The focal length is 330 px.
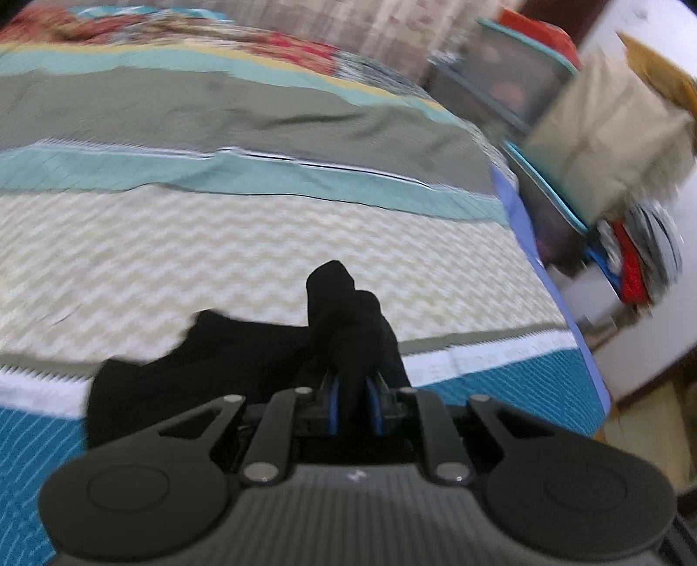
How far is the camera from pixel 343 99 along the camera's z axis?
601mm

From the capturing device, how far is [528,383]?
427 millimetres

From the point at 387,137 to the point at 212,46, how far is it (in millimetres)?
457

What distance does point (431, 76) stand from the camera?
3.672ft

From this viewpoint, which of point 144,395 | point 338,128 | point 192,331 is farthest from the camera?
point 338,128

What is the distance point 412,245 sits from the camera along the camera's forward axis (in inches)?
20.66

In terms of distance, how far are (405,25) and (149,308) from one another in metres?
1.36

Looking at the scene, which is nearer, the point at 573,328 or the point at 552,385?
the point at 552,385

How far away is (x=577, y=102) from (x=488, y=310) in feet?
2.20

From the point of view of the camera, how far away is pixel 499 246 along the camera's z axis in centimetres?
64.0

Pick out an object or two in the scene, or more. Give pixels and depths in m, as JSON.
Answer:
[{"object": "black pants", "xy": [244, 353], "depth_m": 0.252}, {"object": "bed", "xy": [218, 244], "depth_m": 0.377}]

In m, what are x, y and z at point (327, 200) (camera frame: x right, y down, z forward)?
(-0.046, -0.157, 0.513)

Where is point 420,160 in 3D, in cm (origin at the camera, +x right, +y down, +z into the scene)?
(13.9, -29.3, 64.5)

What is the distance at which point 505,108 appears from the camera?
865 mm

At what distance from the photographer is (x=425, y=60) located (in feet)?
3.58

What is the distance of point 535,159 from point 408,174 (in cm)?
45.1

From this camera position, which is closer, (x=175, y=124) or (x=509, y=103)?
(x=175, y=124)

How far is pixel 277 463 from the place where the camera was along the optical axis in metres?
0.06
